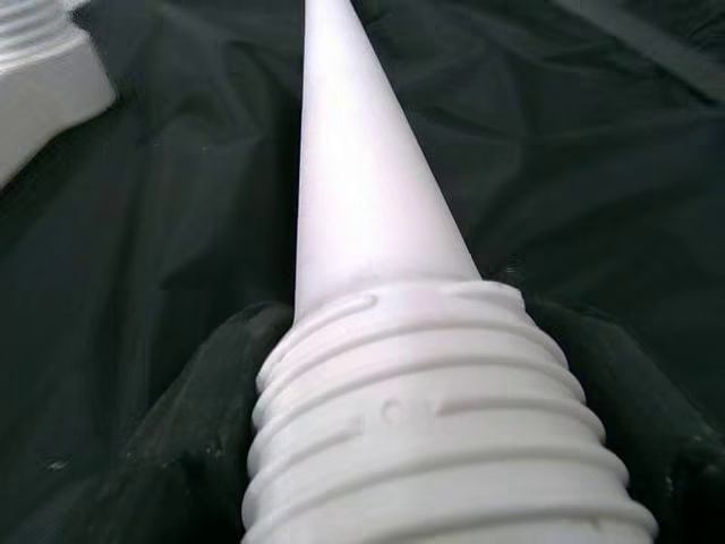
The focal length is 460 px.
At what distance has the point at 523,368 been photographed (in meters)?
0.060

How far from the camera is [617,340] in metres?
0.069

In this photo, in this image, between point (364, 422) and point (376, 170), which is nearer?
point (364, 422)

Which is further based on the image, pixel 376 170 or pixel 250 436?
pixel 376 170

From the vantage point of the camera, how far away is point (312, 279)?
0.088m

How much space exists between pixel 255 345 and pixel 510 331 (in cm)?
3.8

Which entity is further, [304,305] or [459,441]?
[304,305]

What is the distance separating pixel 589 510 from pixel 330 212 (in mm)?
69

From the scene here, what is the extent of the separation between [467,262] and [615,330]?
0.029 m

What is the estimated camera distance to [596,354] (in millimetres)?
68

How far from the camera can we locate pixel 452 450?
0.176 feet

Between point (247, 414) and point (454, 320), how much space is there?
0.031 metres

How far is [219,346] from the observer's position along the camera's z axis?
0.071 meters

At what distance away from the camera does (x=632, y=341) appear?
0.224 ft

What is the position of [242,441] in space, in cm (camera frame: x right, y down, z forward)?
(-1.6, 2.4, 6.1)

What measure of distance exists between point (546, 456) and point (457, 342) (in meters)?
0.017

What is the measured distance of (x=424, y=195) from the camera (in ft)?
0.331

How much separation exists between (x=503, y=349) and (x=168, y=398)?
0.046m

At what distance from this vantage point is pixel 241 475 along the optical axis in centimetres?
6.0

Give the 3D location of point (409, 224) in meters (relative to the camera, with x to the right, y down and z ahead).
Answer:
(0.009, -0.008, 0.090)

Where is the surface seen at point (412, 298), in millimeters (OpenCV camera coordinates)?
(7, 5, 65)
